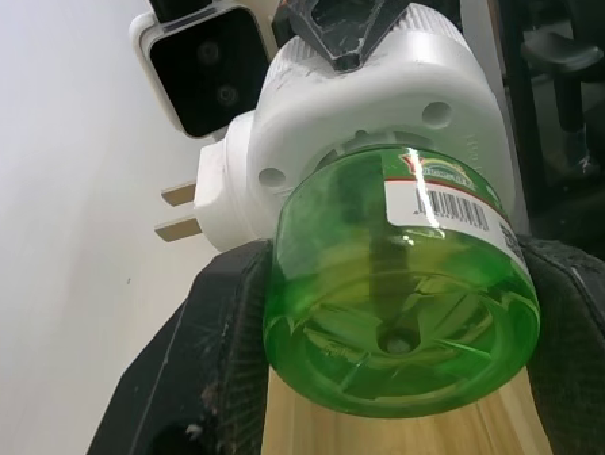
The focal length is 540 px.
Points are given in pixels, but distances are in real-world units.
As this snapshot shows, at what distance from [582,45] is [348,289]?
0.993 meters

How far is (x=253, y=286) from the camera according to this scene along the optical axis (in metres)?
0.082

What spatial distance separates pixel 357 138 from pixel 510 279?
0.136 ft

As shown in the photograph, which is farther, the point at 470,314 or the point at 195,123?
the point at 195,123

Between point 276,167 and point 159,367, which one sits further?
point 276,167

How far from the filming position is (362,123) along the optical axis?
100 mm

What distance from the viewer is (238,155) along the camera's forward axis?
4.69 inches

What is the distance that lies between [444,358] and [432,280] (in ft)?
0.056

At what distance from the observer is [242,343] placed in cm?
7.2

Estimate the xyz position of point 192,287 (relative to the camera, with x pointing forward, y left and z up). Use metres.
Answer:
(0.080, 0.016, -0.009)

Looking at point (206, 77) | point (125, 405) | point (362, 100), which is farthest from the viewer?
point (206, 77)

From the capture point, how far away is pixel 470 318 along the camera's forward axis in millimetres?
80

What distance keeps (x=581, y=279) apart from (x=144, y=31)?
0.170 metres

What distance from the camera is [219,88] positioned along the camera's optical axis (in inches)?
7.41

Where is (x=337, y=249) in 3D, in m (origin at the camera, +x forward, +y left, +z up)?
(0.079, -0.005, -0.003)

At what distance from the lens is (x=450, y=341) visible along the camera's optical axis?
0.275 feet

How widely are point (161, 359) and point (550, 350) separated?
5.5 cm

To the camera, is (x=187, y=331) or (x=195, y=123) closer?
(x=187, y=331)

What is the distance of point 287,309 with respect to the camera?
80mm

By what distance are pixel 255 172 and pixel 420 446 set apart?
26.7cm

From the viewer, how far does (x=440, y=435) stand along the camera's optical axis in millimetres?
319

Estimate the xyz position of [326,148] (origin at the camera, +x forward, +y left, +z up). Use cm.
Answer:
(10.3, -0.5, 1.5)

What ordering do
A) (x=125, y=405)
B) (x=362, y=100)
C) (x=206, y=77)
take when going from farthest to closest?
(x=206, y=77)
(x=362, y=100)
(x=125, y=405)
